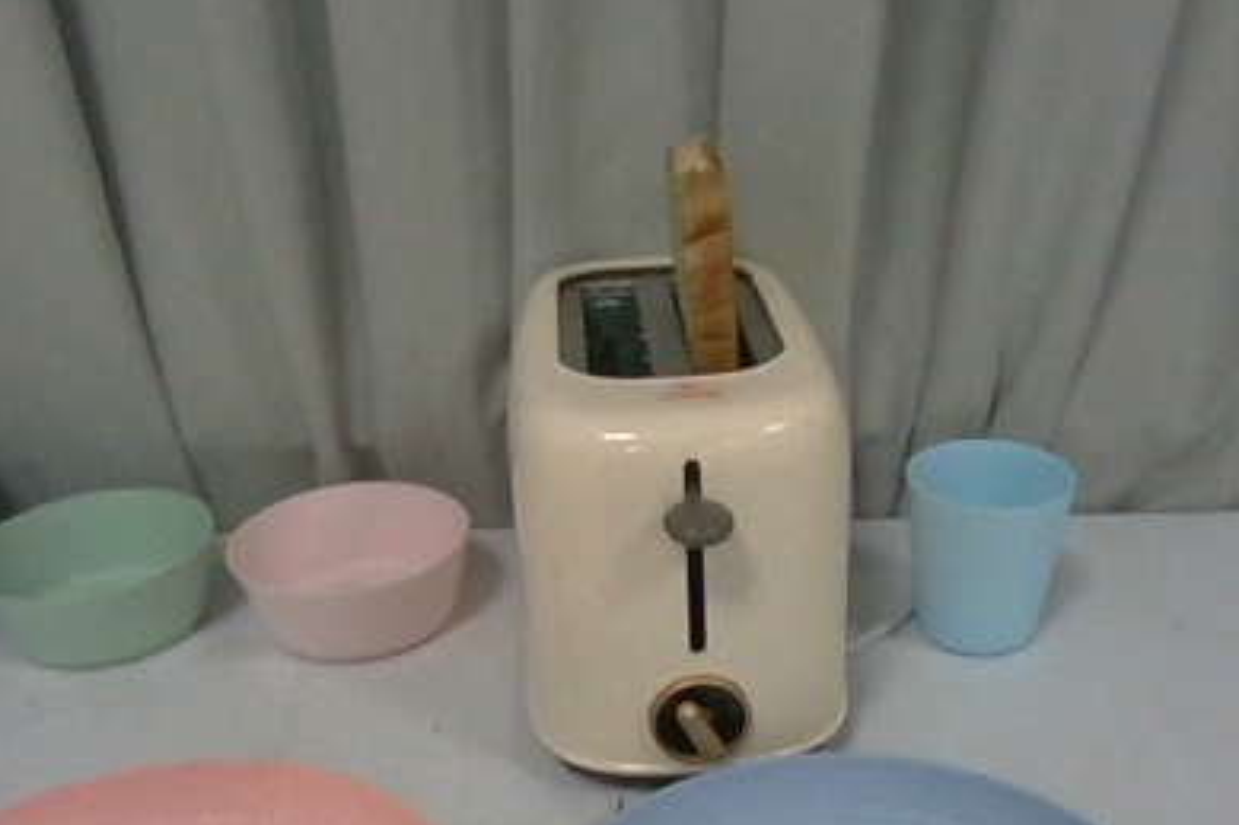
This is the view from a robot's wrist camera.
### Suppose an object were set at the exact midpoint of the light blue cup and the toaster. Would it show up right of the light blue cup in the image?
No

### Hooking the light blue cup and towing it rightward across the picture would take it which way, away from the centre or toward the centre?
Away from the centre

